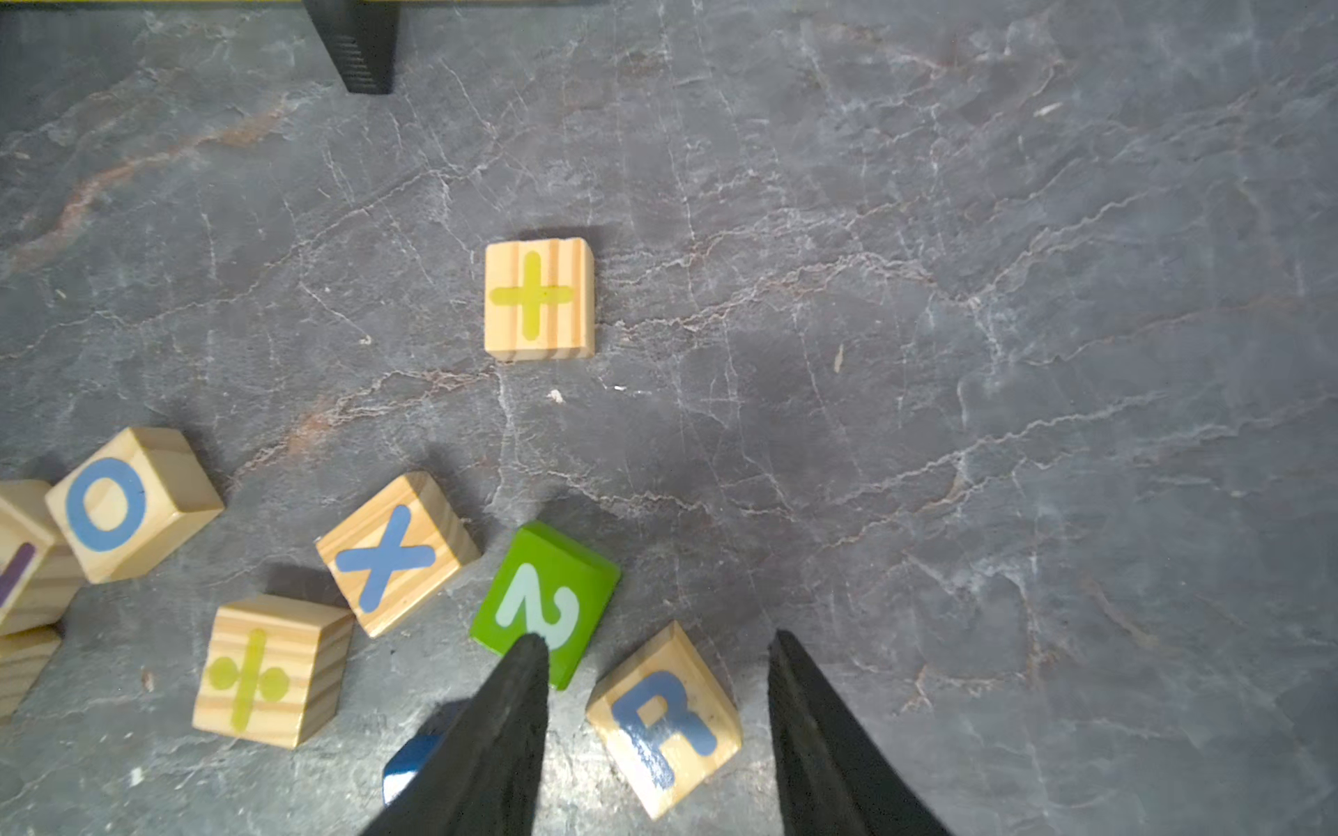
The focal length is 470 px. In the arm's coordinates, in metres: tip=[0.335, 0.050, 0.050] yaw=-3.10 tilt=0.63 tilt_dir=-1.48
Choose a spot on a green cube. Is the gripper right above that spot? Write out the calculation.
Green cube: pixel (550, 593)
Going straight down, the gripper lands at: (665, 629)
Error right in the picture: about -0.030 m
Error up in the picture: about 0.009 m
Picture right, in the arm's axes = (cos(yaw), sin(yaw)) = (cos(-3.10), sin(-3.10)) = (-0.999, -0.042)
Picture up, in the arm's axes = (-sin(yaw), cos(yaw)) = (0.042, -0.999)
Move = error right * picture right + error up * picture up = -0.030 * (-0.999, -0.042) + 0.009 * (0.042, -0.999) = (0.030, -0.008) m
Target = tip + move = (0.335, 0.050) + (0.030, -0.008) = (0.365, 0.042) m
Length of the move = sqrt(0.030^2 + (-0.008)^2) = 0.031 m
Lined up (within 0.02 m)? 0.031 >= 0.02, so no
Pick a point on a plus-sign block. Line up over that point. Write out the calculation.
Plus-sign block: pixel (536, 274)
Going straight down, the gripper lands at: (665, 629)
Error right in the picture: about -0.037 m
Error up in the picture: about 0.091 m
Picture right, in the arm's axes = (cos(yaw), sin(yaw)) = (cos(-3.10), sin(-3.10)) = (-0.999, -0.042)
Picture up, in the arm's axes = (-sin(yaw), cos(yaw)) = (0.042, -0.999)
Move = error right * picture right + error up * picture up = -0.037 * (-0.999, -0.042) + 0.091 * (0.042, -0.999) = (0.041, -0.089) m
Target = tip + move = (0.335, 0.050) + (0.041, -0.089) = (0.376, -0.039) m
Length of the move = sqrt(0.041^2 + (-0.089)^2) = 0.098 m
Lined up to begin with (within 0.02 m)? 0.098 >= 0.02, so no
